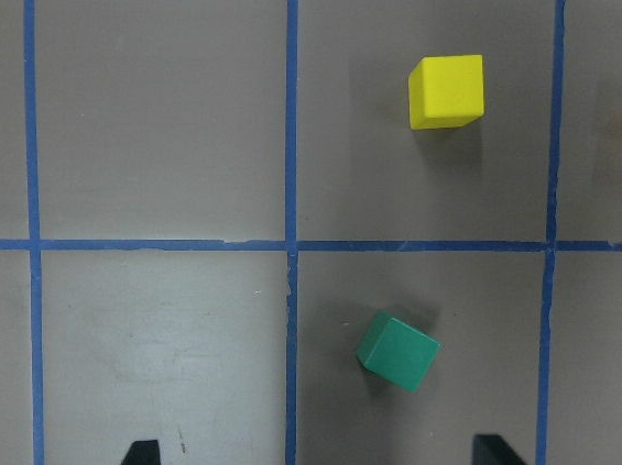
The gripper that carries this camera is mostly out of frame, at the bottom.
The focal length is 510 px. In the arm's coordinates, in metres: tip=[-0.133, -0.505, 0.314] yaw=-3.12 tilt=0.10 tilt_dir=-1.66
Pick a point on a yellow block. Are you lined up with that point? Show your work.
Yellow block: at (446, 91)
Where the gripper would land: (285, 321)
Gap right in the picture ≈ 0.134 m
Gap up in the picture ≈ 0.194 m
Picture right, in the arm's axes = (cos(yaw), sin(yaw)) = (cos(-3.12), sin(-3.12)) = (-1.000, -0.022)
Picture up, in the arm's axes = (-sin(yaw), cos(yaw)) = (0.022, -1.000)
Move = gap right · picture right + gap up · picture up = 0.134 · (-1.000, -0.022) + 0.194 · (0.022, -1.000) = (-0.130, -0.197) m
Target = tip + move = (-0.133, -0.505) + (-0.130, -0.197) = (-0.263, -0.702) m
Length of the move = √((-0.130)² + (-0.197)²) = 0.236 m
Lined up (within 0.02 m)? 0.236 ≥ 0.02, so no
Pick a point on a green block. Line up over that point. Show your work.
Green block: at (397, 350)
Where the gripper would land: (285, 321)
Gap right in the picture ≈ 0.093 m
Gap up in the picture ≈ -0.019 m
Picture right, in the arm's axes = (cos(yaw), sin(yaw)) = (cos(-3.12), sin(-3.12)) = (-1.000, -0.022)
Picture up, in the arm's axes = (-sin(yaw), cos(yaw)) = (0.022, -1.000)
Move = gap right · picture right + gap up · picture up = 0.093 · (-1.000, -0.022) + (-0.019) · (0.022, -1.000) = (-0.093, 0.017) m
Target = tip + move = (-0.133, -0.505) + (-0.093, 0.017) = (-0.226, -0.488) m
Length of the move = √((-0.093)² + 0.017²) = 0.095 m
Lined up already (within 0.02 m)? 0.095 ≥ 0.02, so no
